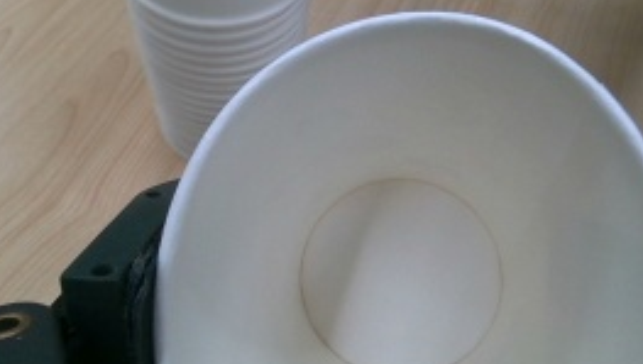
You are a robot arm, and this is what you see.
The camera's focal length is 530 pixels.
(1) is the point at x=343, y=357 further away than 2.1 inches from cam
(yes/no)
Solution: Yes.
(2) Depth estimate for the point at x=57, y=225, please. Answer in inches. A rough figure will do. Reply in plain English.
Solution: Looks like 9 inches.
(3) Depth of the point at x=407, y=208 from the viewer in inches? A rough figure will do. Reply in plain English.
Solution: Somewhere near 4 inches.
